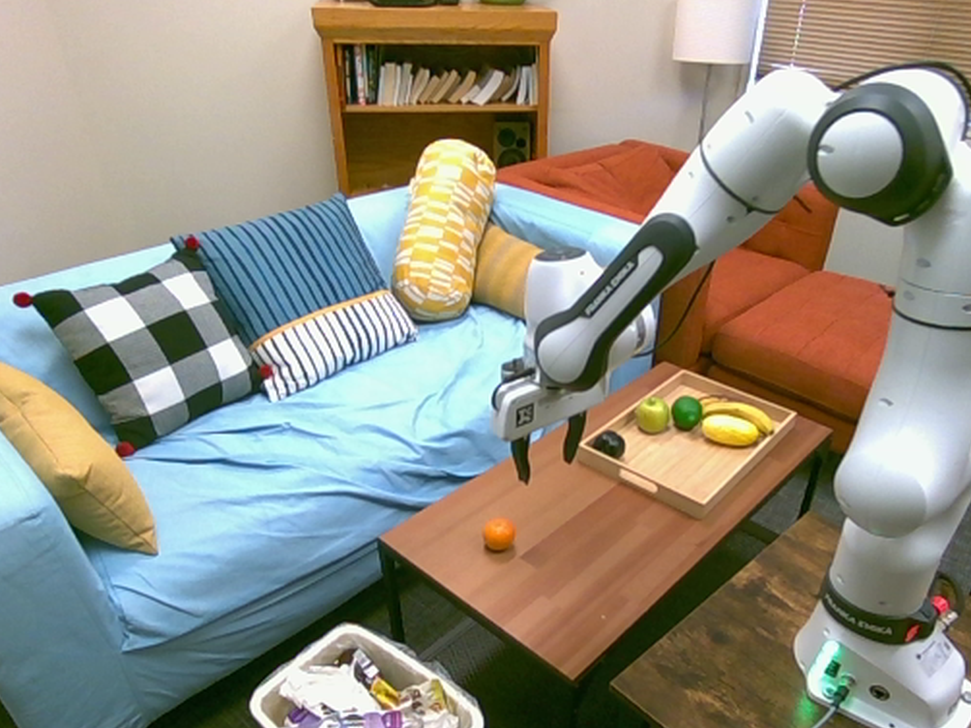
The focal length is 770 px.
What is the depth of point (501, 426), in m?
1.06
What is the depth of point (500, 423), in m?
1.06
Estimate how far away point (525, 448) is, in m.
1.12
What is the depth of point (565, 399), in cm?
111.6
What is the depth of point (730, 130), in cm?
74.8
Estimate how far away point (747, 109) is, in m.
0.73
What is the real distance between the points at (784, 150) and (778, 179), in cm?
3.0
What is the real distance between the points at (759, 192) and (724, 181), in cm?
3.7
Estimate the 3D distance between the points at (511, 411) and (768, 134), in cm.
48.2
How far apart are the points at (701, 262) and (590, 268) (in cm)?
19.1
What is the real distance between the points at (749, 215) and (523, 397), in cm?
39.5
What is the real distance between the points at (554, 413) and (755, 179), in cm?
45.8
